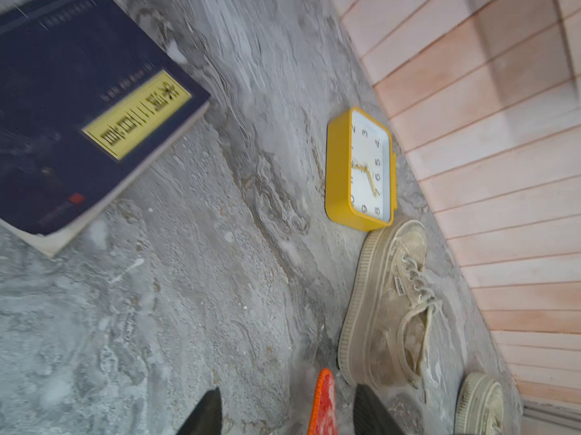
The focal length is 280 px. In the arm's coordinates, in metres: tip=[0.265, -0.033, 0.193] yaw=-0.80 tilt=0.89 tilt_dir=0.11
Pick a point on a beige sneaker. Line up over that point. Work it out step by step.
Beige sneaker: pixel (387, 319)
Spot straight below the gripper: (159, 340)
Error right in the image ≈ 0.236 m
Error up in the image ≈ 0.011 m
Image right, in the arm's axes = (cos(yaw), sin(yaw)) = (cos(-0.80), sin(-0.80)) = (0.697, -0.717)
Image up, in the arm's axes = (-sin(yaw), cos(yaw)) = (0.717, 0.697)
Move = error right * image right + error up * image up = 0.236 * (0.697, -0.717) + 0.011 * (0.717, 0.697) = (0.172, -0.162) m
New position = tip + move = (0.265, -0.033) + (0.172, -0.162) = (0.437, -0.195) m
Distance to move = sqrt(0.172^2 + (-0.162)^2) = 0.236 m
Lined up before the move (within 0.02 m)? 0.236 >= 0.02, so no
